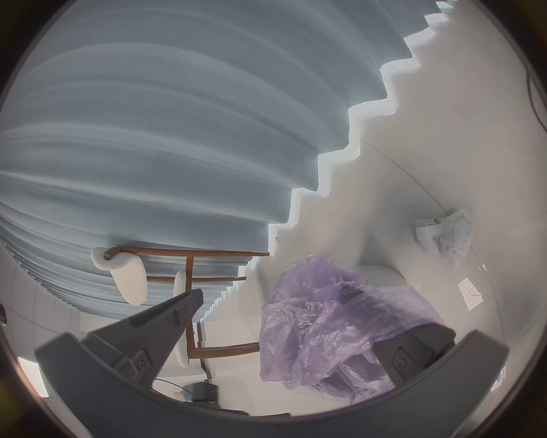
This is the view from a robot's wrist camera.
From the lens, the point at (288, 169) is about 42.6cm away.
The point at (205, 214) and the point at (304, 122) sit about 49.3cm from each other.
The camera sees the point at (241, 229) at a depth of 66.0cm.
Along the camera's viewing axis, the point at (304, 122) is 34.4cm out.
The range from the camera to the point at (219, 263) is 78.2cm.
Along the camera's viewing axis, the point at (205, 214) is 57.8cm out.
The camera sees the point at (177, 166) at a depth of 39.0cm.
The Euclidean distance from the point at (177, 166) to the point at (288, 169) measures 34.2cm.
